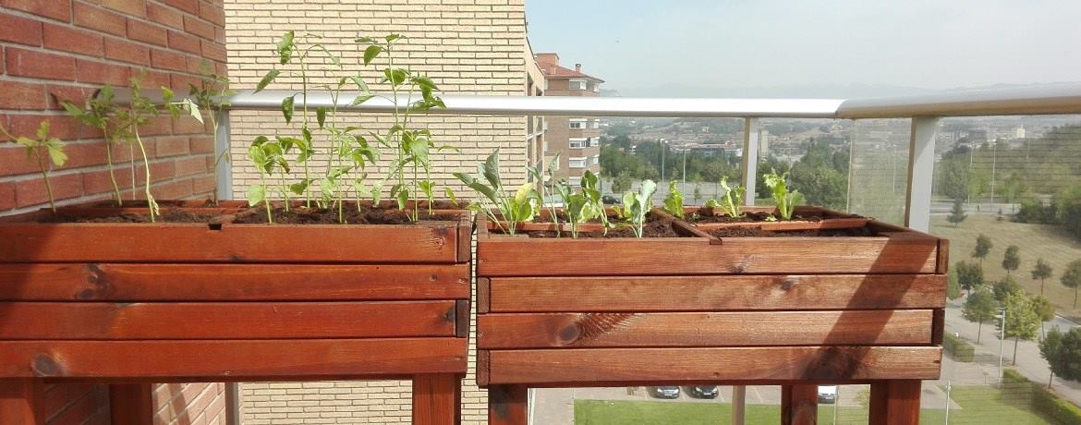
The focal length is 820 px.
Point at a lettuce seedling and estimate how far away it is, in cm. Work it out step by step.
Pixel: (500, 198)
Edges: (454, 173), (528, 221)
Span in the image = sqrt((528 - 454)**2 + (221 - 173)**2) = 88 px
Actual span ~ 17.8 cm
Distance from the camera = focal length * actual span / span in the image = 820 * 17.8 / 88 = 165.9 cm
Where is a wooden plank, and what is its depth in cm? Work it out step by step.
Pixel: (700, 255)
Edges: (477, 259), (934, 255)
Span in the image = sqrt((934 - 477)**2 + (259 - 255)**2) = 457 px
Actual span ~ 79.1 cm
Distance from the camera = focal length * actual span / span in the image = 820 * 79.1 / 457 = 141.9 cm
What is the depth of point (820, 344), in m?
1.458
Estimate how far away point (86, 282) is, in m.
1.398
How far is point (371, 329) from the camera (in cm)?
141.9
